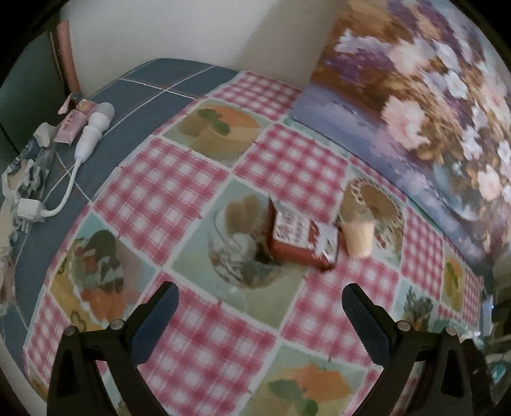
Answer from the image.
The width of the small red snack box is 4.5cm.
